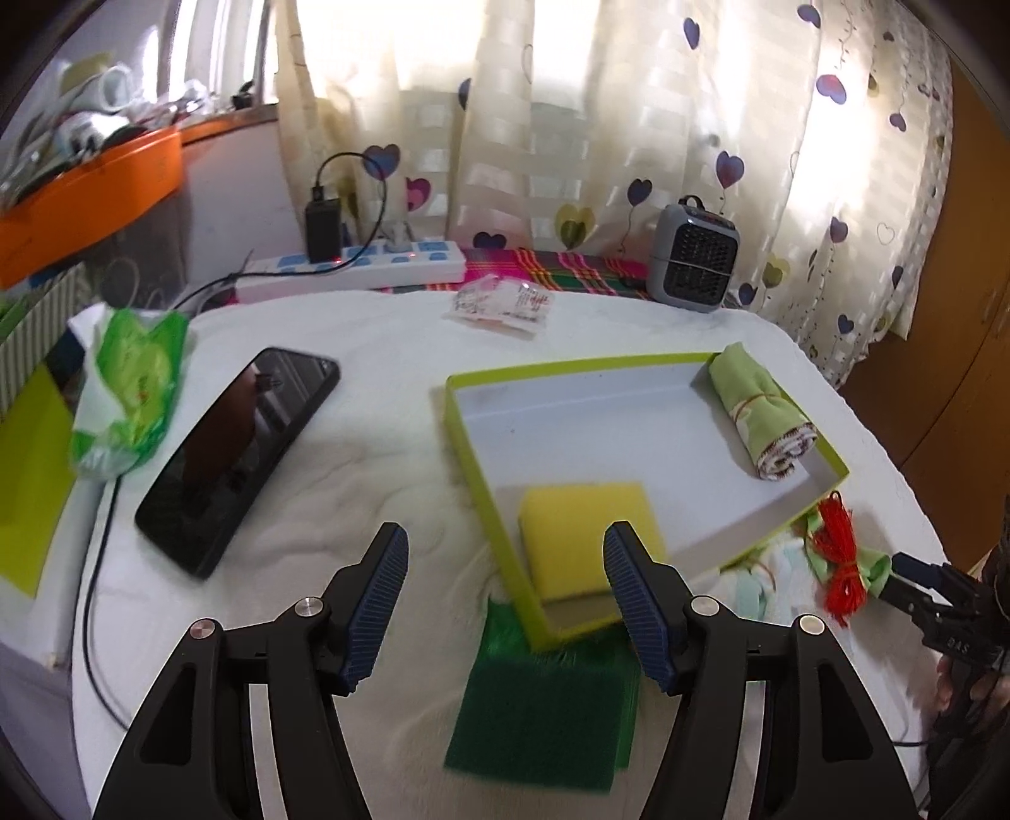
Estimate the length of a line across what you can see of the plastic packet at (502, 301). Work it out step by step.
True span ≈ 8.5 cm
Edges: (457, 292), (548, 310)
Span in pixels = sqrt((548 - 457)^2 + (310 - 292)^2) = 93 px
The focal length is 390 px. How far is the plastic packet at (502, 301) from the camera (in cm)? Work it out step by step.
Depth = focal length * true span / span in pixels = 390 * 8.5 / 93 = 35.6 cm
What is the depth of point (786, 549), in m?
0.16
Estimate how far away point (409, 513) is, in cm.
19.3
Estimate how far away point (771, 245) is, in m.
0.48
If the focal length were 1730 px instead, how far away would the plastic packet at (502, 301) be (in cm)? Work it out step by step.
Depth = focal length * true span / span in pixels = 1730 * 8.5 / 93 = 158.1 cm
